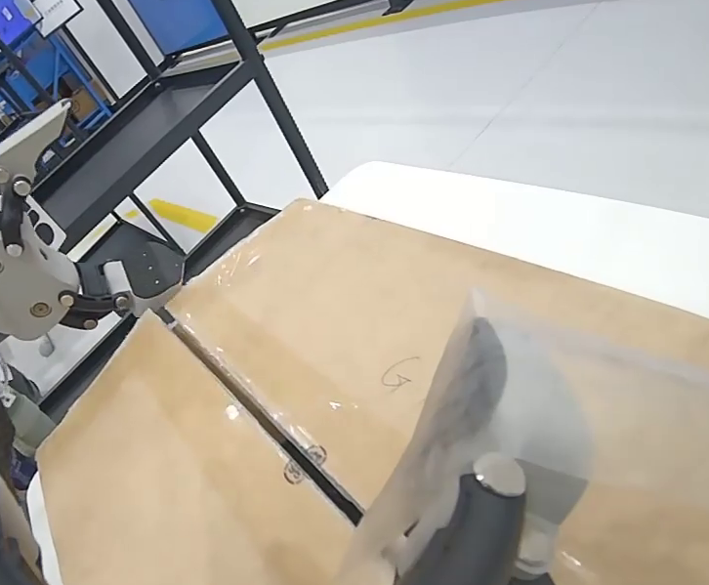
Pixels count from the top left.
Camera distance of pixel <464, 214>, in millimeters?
Approximately 501 mm.
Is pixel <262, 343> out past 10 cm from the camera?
Yes.
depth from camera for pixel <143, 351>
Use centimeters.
Approximately 27.1 cm.
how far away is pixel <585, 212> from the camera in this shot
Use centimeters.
Approximately 44.4 cm.
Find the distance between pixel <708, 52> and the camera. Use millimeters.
Approximately 1497 mm.
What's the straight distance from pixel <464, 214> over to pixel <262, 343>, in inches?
Approximately 12.6 in.
